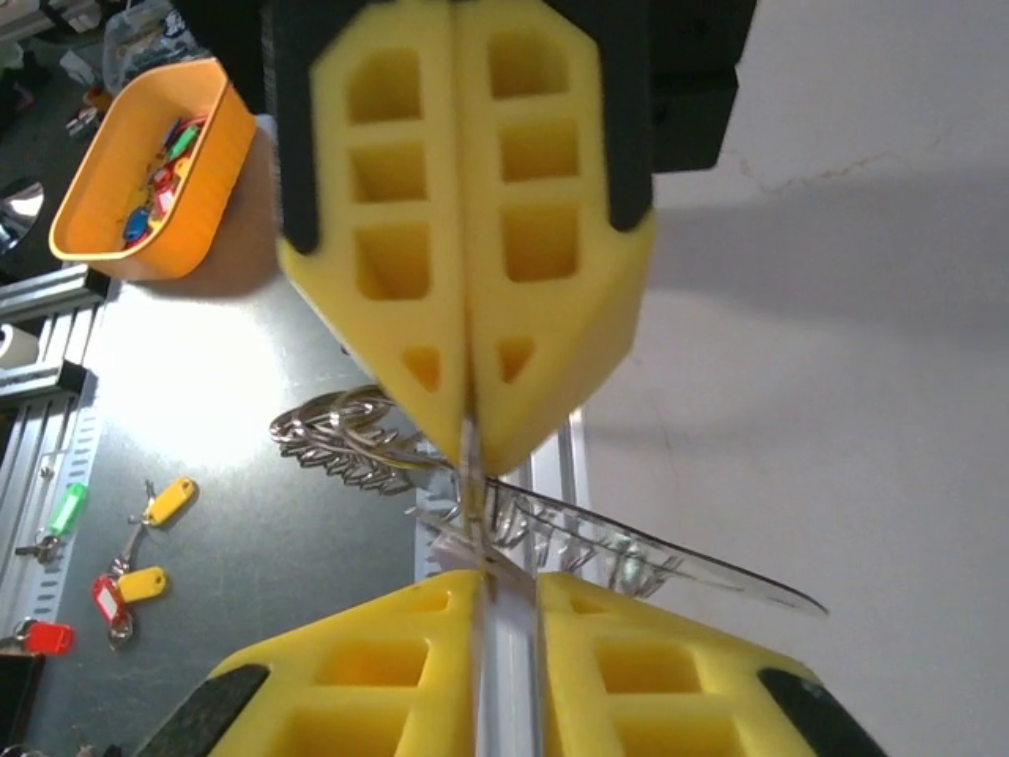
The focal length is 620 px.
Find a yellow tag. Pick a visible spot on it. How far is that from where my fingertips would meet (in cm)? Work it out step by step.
Where the fingertips would meet: at (510, 599), depth: about 9.4 cm
Yellow tag: at (180, 492), depth: about 52.0 cm
Ahead = object depth - fingertip depth = 52.0 - 9.4 = 42.6 cm
Right of the fingertips: about -27.2 cm
Down from the fingertips: about 6.3 cm
Distance = sqrt(ahead^2 + right^2 + down^2) = sqrt(42.6^2 + (-27.2)^2 + 6.3^2) = 50.9 cm
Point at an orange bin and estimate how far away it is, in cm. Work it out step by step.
Position in the image: (183, 90)
Edges: (114, 277), (200, 60)
Size in the image = sqrt((200 - 114)^2 + (277 - 60)^2) = 233 px
True size: about 24.8 cm
Distance = focal length * true size / size in the image = 620 * 24.8 / 233 = 66.0 cm
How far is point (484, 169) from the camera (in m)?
0.081
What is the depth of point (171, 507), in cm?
51.7
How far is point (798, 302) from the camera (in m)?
0.418
